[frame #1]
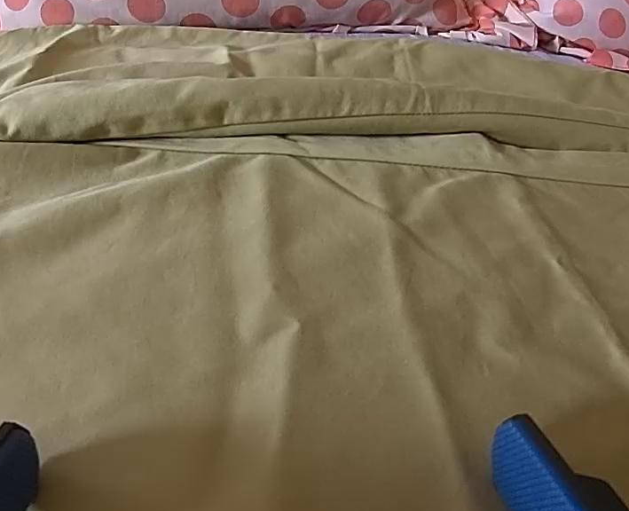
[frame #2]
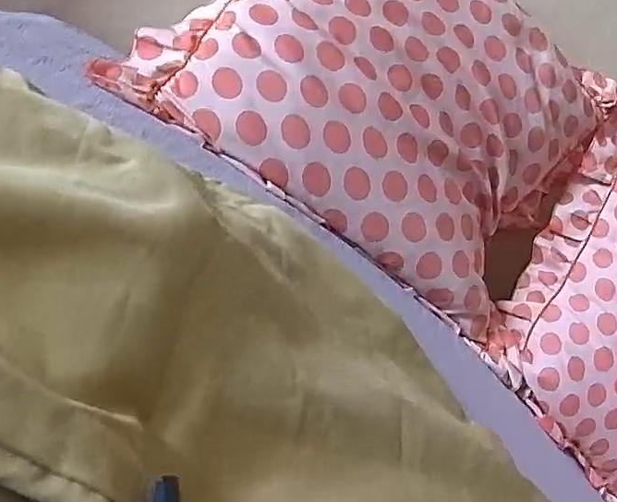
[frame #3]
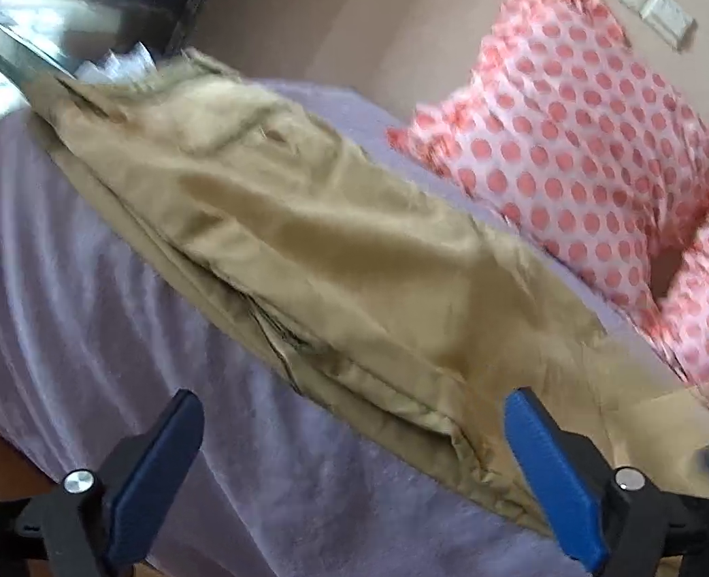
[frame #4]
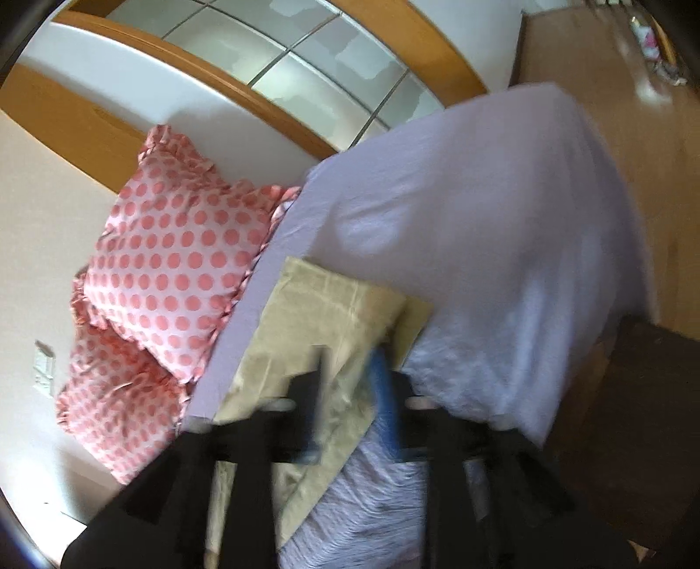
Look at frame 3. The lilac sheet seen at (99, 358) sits 17.0 centimeters from the camera.
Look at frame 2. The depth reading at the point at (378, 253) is 53.1 centimeters.
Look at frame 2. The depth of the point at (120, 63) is 47.9 centimeters.
